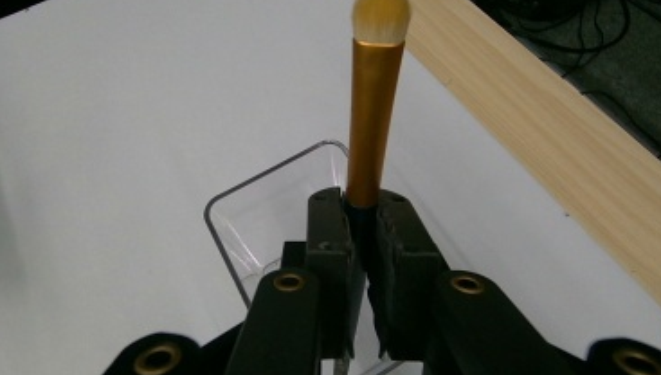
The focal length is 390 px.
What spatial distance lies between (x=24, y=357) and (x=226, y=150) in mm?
175

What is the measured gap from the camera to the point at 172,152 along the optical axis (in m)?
0.280

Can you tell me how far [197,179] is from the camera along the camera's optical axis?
0.885 feet

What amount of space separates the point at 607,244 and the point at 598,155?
6.9 cm

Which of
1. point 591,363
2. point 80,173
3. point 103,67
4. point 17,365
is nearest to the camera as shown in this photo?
point 591,363

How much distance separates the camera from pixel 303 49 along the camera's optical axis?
12.49 inches

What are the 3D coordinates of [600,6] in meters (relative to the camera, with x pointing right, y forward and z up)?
(0.963, 1.429, 0.646)

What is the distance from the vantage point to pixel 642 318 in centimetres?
22.4

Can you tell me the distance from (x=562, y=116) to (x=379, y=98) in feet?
0.966

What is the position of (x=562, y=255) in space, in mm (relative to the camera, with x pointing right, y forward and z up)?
(141, 241, -41)

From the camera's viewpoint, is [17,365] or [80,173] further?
[80,173]

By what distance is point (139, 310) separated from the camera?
0.232 m

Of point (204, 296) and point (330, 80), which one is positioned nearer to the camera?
point (204, 296)

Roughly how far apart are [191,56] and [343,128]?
14.4 centimetres

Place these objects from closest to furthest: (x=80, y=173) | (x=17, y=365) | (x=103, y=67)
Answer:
1. (x=17, y=365)
2. (x=80, y=173)
3. (x=103, y=67)

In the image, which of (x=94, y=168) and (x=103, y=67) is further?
(x=103, y=67)

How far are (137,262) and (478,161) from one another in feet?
0.769

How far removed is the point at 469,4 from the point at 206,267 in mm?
323

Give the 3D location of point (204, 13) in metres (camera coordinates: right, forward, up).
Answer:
(-0.110, 0.339, 0.152)

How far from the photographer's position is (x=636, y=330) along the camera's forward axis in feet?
0.723

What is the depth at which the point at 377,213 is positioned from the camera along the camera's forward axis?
9.4 centimetres

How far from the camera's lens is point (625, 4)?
4.690 feet

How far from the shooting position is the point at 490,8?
1388mm
